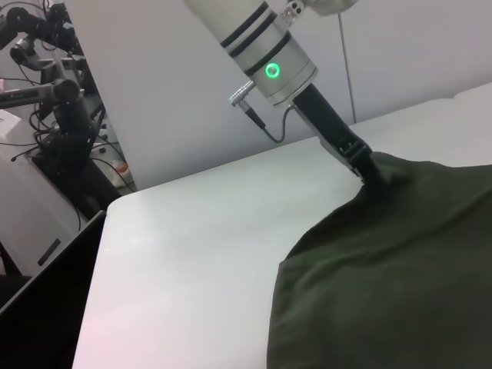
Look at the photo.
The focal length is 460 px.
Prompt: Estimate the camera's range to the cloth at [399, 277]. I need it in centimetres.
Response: 41.2 centimetres

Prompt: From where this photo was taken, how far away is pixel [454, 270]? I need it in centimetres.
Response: 39.9 centimetres

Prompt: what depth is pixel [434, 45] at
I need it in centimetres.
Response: 77.2 centimetres

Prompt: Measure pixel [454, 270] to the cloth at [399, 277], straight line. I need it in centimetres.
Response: 4.5 centimetres

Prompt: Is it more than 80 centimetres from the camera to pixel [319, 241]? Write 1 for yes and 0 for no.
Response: 0

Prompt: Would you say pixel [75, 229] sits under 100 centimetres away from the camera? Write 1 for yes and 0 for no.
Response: 0

